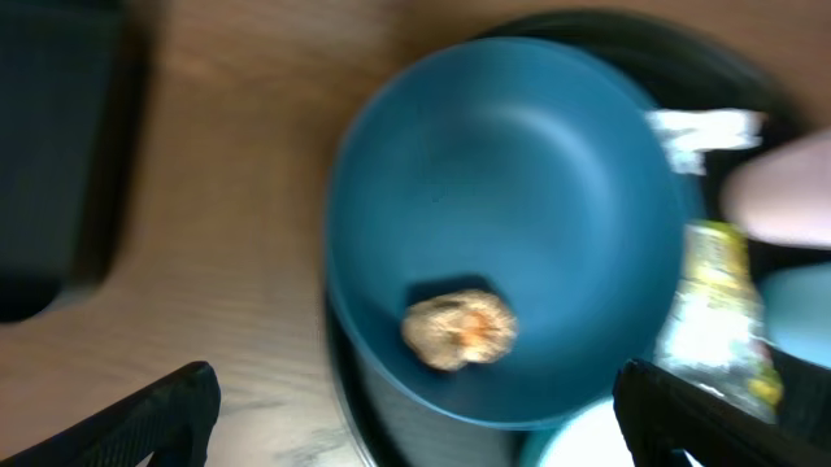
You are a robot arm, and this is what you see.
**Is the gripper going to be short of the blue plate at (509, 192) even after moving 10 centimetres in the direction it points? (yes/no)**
Yes.

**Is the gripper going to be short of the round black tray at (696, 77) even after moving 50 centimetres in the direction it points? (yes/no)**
No.

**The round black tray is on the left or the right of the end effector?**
I'd say right.

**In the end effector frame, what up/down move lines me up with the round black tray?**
That's 4.2 centimetres up, gripper frame.

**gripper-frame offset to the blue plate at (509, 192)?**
You'd move 5.8 centimetres right, 2.2 centimetres down and 18.3 centimetres forward.

